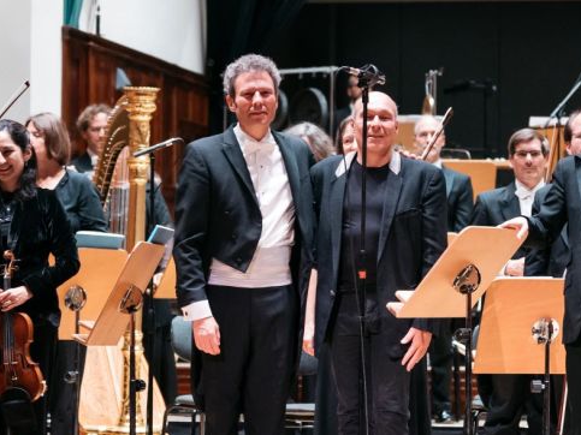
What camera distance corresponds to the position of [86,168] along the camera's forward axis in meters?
15.4

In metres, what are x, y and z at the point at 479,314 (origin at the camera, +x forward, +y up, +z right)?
(14.12, -0.39, 0.76)

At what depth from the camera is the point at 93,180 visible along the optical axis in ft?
47.6

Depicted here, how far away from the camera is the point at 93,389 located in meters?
14.9

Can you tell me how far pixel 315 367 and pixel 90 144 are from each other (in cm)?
193

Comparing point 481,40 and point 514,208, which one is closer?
point 514,208

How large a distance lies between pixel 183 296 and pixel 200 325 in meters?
0.12

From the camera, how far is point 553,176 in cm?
1097

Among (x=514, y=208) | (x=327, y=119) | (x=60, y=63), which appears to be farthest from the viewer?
(x=327, y=119)

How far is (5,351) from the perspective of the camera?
10.7 meters

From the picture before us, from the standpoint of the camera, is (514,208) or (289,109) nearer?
(514,208)

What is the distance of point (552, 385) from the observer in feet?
42.0

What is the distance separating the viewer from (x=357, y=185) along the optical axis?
1106cm

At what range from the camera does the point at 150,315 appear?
13620 mm

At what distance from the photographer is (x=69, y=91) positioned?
2104 cm

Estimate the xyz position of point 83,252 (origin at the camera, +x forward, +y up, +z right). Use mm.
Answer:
(12348, -125, -732)

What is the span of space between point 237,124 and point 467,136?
1860cm

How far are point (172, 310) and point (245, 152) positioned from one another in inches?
219

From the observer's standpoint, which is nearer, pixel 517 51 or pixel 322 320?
pixel 322 320

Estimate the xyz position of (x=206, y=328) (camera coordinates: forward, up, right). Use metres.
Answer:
(10.34, -0.33, -0.25)

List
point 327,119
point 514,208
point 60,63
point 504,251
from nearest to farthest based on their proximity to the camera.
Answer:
point 504,251 < point 514,208 < point 60,63 < point 327,119

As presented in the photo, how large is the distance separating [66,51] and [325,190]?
391 inches

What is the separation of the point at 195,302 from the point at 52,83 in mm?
10520
